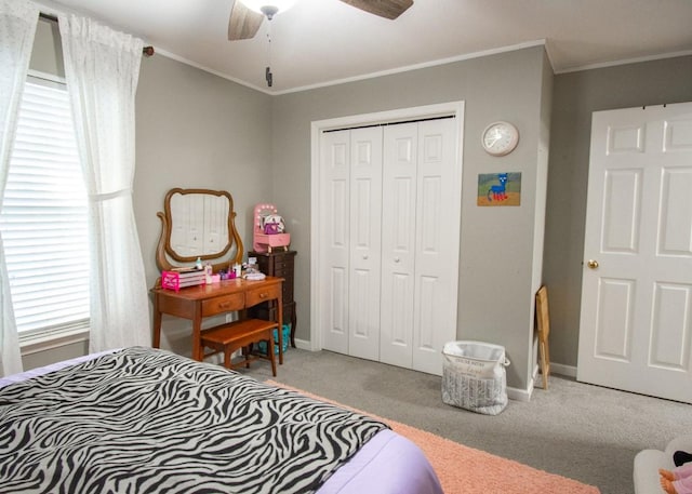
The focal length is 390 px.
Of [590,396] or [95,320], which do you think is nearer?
[95,320]

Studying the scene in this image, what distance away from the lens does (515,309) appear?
9.50 ft

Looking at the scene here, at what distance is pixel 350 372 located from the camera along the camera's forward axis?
3.38 meters

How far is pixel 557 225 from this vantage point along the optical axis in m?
3.30

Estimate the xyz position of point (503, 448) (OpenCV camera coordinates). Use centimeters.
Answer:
(92, 117, 229)

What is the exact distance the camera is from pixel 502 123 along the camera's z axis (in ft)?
9.27

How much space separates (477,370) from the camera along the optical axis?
8.80ft

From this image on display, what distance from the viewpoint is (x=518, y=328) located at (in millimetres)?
2887

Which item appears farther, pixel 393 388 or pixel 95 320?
pixel 393 388

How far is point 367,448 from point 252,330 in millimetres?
2072

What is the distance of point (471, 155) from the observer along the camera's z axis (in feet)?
9.78

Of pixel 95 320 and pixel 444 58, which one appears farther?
pixel 444 58

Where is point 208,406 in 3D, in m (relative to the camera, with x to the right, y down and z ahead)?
(-0.49, 0.57, 1.40)

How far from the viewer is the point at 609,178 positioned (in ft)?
9.96

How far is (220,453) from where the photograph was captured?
1.15m

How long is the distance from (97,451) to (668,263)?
356cm

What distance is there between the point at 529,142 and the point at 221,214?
249 cm

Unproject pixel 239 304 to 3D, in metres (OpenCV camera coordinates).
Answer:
(-0.81, 0.44, 3.01)

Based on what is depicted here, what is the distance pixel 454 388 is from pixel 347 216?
5.69ft

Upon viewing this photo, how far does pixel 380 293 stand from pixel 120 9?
273cm

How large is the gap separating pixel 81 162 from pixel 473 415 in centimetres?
295
